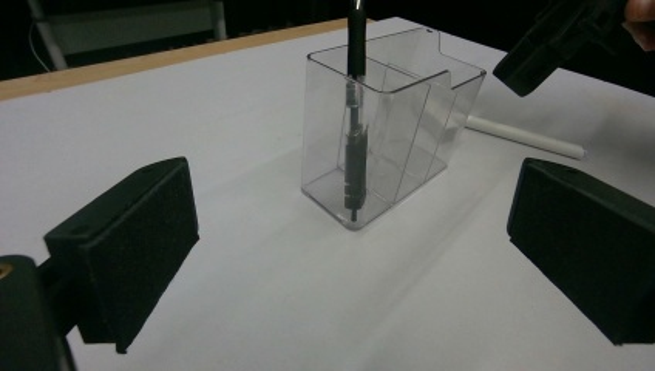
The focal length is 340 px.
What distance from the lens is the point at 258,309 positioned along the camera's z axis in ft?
0.586

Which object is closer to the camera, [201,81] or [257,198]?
[257,198]

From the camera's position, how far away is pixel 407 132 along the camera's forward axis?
0.198 metres

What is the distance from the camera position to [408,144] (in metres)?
0.208

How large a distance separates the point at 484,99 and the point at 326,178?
11.40 inches

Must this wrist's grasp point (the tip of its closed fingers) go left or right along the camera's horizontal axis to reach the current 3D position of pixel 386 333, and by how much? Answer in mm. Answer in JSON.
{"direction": "right", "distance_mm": 21}

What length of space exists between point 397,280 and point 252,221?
4.00 inches

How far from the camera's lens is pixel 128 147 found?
27.7cm

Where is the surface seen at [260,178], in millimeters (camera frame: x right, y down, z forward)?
(-51, -5, 262)

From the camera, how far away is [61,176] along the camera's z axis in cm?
24.3

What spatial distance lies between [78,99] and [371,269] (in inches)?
13.05

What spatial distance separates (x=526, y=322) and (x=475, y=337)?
35 millimetres

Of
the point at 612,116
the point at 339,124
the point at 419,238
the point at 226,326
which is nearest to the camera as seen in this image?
the point at 226,326

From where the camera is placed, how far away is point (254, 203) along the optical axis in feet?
0.789

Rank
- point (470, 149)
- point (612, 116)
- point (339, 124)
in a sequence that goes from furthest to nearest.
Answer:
point (612, 116) → point (470, 149) → point (339, 124)

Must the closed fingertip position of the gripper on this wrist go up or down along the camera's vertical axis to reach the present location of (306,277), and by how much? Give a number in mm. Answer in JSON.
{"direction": "down", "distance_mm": 48}

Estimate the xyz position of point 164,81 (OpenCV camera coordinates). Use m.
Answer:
(-0.183, -0.117, 0.377)

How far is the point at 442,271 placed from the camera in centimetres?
20.8

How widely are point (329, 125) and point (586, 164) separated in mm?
273

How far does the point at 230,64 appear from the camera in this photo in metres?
0.428

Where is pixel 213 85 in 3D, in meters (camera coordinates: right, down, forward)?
(-0.127, -0.112, 0.379)

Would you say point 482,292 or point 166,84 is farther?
point 166,84

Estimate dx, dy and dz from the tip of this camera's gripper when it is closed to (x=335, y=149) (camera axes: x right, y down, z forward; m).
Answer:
(-0.005, -0.028, 0.090)

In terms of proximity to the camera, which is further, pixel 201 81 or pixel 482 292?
pixel 201 81

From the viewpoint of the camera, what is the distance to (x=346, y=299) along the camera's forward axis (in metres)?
0.188

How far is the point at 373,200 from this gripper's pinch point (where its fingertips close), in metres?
0.110

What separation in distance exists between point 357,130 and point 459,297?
114 mm
